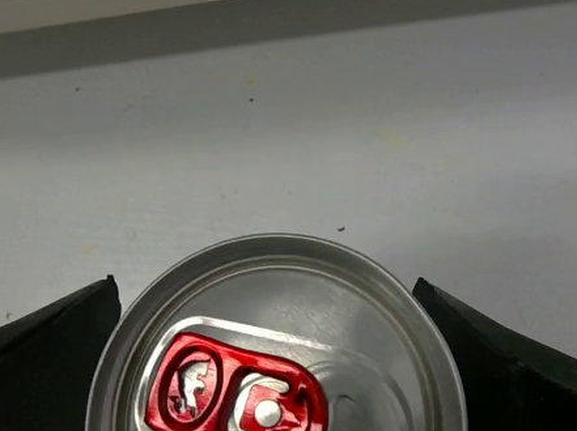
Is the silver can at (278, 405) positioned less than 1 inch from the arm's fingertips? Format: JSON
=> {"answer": false}
